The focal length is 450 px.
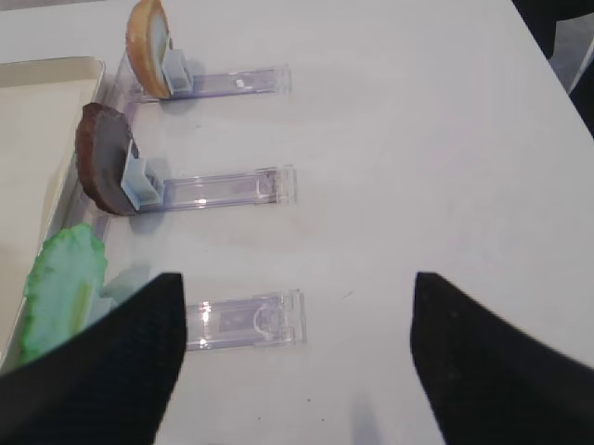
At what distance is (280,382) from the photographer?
308 mm

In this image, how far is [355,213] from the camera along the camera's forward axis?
15.02 inches

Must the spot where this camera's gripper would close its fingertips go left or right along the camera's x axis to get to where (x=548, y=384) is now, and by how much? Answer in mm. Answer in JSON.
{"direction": "right", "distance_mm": 37}

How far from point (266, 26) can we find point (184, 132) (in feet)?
0.629

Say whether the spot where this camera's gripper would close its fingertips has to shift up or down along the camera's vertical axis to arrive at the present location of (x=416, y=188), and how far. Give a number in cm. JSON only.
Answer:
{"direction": "up", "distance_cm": 4.2}

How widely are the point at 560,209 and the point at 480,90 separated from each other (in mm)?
152

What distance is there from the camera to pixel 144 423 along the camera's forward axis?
94 mm

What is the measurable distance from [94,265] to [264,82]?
10.64 inches

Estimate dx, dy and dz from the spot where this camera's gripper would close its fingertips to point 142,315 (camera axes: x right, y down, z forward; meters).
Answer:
(-0.032, -0.003, -0.029)

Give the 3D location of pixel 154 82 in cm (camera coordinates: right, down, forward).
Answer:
(-14.0, -12.1, 43.9)

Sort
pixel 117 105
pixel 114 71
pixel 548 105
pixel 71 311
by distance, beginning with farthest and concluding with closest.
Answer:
pixel 114 71
pixel 117 105
pixel 548 105
pixel 71 311

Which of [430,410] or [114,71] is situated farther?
[114,71]

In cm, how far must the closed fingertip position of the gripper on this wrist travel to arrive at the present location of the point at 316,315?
21.7

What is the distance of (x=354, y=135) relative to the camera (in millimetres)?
435

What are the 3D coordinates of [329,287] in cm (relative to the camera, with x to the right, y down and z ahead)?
(2.2, 6.1, 34.4)

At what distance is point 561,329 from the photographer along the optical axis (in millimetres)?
313

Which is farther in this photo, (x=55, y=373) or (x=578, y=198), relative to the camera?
(x=578, y=198)

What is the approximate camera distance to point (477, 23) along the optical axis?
1.722 feet

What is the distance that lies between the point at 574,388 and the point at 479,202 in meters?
0.332

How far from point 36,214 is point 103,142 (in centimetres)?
12.6

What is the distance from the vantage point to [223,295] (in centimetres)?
34.8

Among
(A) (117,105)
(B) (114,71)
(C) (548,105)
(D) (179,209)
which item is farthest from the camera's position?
(B) (114,71)

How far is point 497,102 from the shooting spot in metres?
0.446

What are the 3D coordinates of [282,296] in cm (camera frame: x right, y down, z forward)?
(-1.3, 6.7, 34.3)

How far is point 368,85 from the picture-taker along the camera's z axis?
475mm

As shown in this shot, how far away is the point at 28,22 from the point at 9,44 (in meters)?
0.047

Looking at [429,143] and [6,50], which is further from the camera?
[6,50]
